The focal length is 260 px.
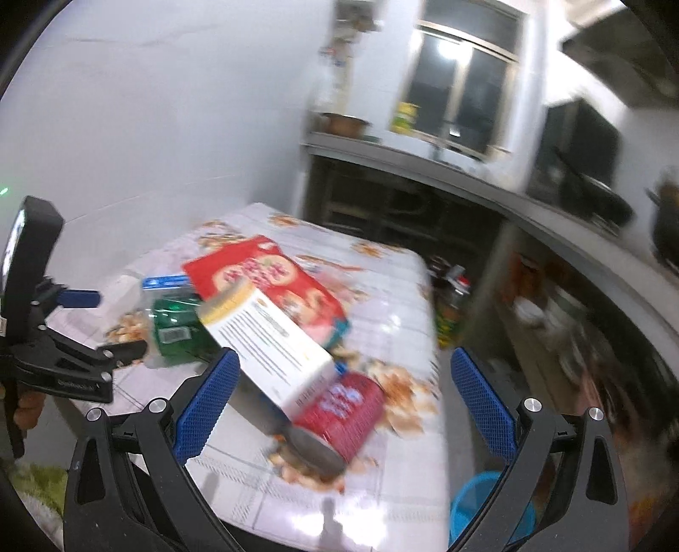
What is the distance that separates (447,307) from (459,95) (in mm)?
1443

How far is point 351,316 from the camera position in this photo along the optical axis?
0.46m

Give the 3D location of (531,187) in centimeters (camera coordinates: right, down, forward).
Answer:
(100.1, -50.2, 110.7)

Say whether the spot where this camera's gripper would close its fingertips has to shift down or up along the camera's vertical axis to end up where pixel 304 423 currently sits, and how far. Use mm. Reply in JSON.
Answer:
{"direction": "down", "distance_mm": 89}

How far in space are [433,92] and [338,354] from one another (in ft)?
5.92

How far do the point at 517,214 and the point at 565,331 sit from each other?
45.1 centimetres

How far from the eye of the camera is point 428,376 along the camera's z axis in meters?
0.36

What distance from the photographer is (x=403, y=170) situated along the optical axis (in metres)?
1.09

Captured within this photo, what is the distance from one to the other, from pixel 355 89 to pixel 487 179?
99.2 cm

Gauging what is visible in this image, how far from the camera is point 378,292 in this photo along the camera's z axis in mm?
555

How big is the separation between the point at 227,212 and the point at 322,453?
74.0 centimetres

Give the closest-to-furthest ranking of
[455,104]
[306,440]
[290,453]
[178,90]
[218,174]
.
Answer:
[306,440] < [290,453] < [178,90] < [218,174] < [455,104]

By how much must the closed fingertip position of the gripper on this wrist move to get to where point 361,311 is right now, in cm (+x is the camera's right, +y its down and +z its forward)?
(2.4, 2.1, 35.1)

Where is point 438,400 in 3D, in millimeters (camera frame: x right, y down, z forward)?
(131, 174, 333)

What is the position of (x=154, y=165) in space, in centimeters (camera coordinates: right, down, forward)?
(-39.6, -23.3, 39.1)

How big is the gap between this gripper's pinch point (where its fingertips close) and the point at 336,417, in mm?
119

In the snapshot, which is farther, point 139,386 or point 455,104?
point 455,104

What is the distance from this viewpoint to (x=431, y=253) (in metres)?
1.47

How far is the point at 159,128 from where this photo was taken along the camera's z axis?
0.36 meters

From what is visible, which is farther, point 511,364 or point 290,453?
point 511,364

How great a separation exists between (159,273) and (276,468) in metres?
0.41

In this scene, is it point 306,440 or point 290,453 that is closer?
point 306,440

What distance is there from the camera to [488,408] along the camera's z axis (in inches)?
2.93

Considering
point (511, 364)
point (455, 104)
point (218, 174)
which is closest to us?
point (218, 174)

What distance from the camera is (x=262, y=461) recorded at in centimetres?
20.4

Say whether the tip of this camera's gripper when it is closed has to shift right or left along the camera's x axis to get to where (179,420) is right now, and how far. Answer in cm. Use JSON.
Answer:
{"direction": "left", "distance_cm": 5.3}

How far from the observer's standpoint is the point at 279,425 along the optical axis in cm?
24.8
